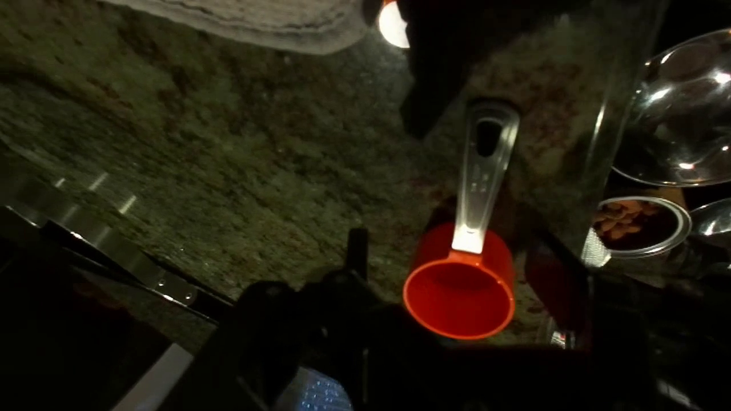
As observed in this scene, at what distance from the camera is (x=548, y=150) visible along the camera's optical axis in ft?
0.546

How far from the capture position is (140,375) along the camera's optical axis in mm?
1201

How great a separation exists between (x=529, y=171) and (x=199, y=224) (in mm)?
219

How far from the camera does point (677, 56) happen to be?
0.806ft

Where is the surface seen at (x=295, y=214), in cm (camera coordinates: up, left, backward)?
(-0.4, 4.4, -25.0)

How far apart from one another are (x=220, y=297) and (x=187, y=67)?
26.9 centimetres

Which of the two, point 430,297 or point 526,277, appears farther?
point 430,297

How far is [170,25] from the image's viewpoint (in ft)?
0.539

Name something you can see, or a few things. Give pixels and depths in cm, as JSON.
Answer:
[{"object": "potholder", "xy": [285, 26], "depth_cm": 14.8}, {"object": "orange pot", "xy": [460, 302], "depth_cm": 22.2}]

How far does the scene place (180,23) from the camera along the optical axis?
0.162 meters

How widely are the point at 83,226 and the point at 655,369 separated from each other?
355 millimetres

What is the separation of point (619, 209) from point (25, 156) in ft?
1.452

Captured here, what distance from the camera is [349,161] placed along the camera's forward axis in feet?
0.659

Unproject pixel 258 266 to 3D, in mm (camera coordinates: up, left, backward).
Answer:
(-46, 85, -322)

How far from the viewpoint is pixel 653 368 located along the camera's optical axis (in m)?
0.081

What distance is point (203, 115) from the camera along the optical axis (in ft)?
0.659

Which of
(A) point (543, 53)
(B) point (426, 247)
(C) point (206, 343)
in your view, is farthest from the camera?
(B) point (426, 247)

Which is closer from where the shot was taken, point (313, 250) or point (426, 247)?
point (426, 247)
